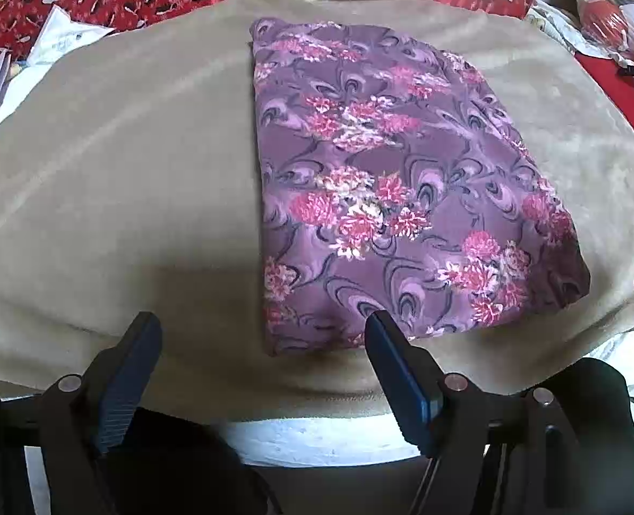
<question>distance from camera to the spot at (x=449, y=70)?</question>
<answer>Close to 257 mm.</answer>
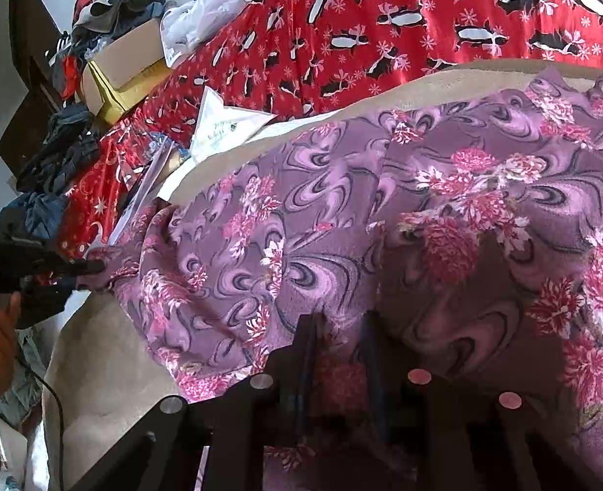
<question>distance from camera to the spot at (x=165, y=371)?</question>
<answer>Close to 156 mm.</answer>
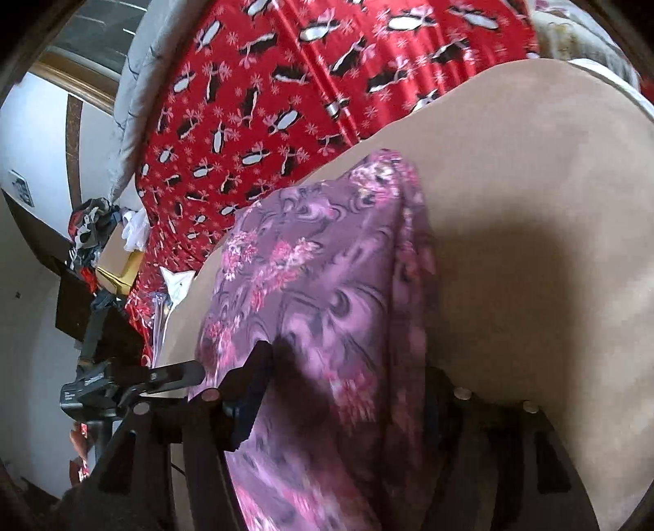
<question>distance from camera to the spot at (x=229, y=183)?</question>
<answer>Close to 389 mm.</answer>
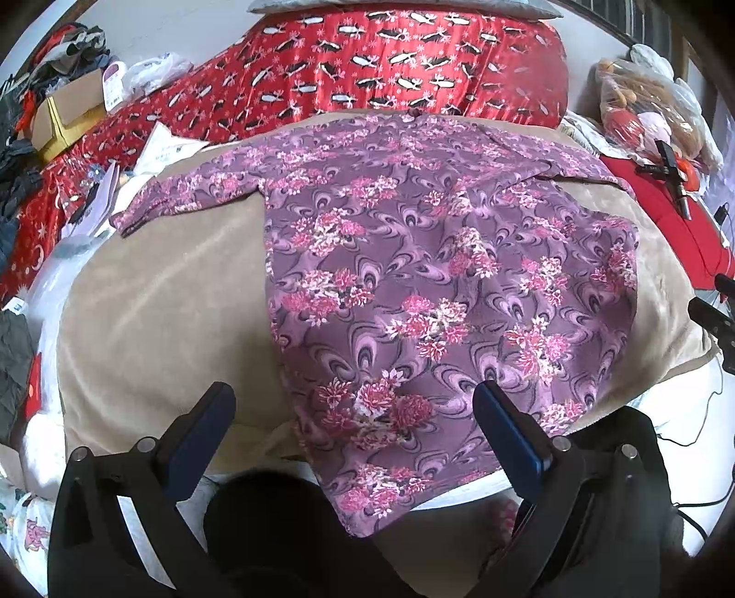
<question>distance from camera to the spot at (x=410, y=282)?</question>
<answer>Close to 227 mm.</answer>
